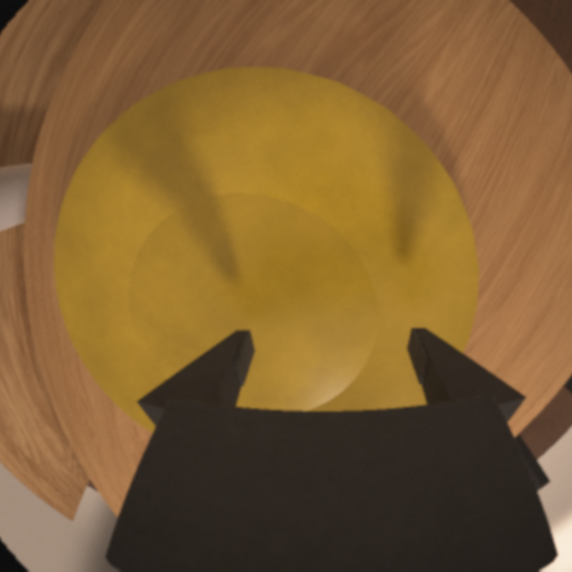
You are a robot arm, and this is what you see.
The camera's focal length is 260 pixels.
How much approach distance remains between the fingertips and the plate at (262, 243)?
0.8 in more.

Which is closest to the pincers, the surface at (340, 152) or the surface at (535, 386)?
Closest is the surface at (340, 152).

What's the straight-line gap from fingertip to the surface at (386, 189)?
About 3.0 in straight-line.

